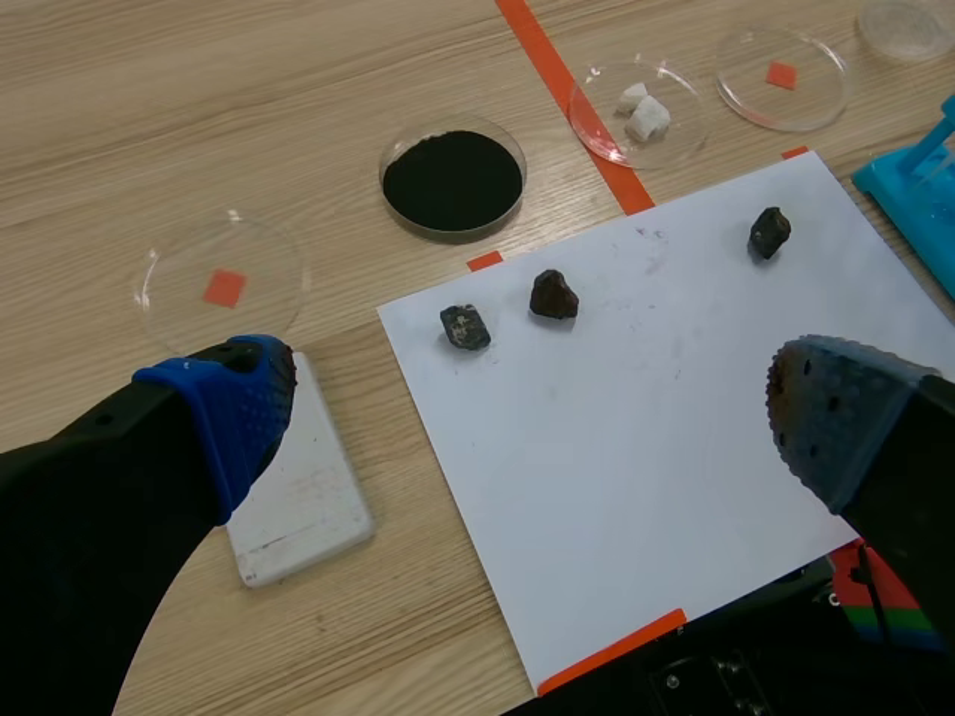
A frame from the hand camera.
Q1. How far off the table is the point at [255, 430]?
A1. 197 mm

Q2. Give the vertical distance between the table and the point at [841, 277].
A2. 0 mm

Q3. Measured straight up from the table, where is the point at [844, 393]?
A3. 211 mm

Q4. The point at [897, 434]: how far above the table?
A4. 219 mm

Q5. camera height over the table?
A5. 292 mm

